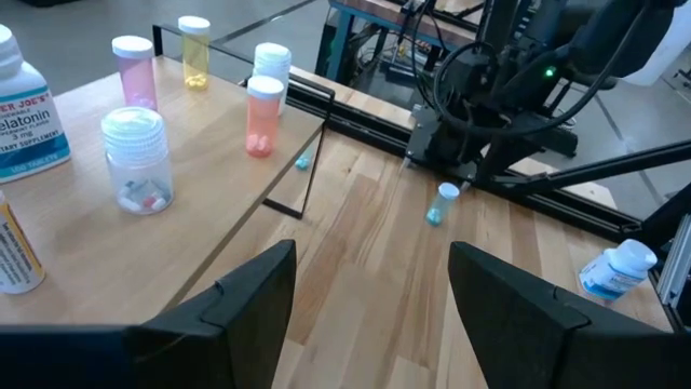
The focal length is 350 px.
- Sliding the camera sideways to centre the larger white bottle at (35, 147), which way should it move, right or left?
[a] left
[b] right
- a
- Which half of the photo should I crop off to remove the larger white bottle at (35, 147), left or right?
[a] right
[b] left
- b
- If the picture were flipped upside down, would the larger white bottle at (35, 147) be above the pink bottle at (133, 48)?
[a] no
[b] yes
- b
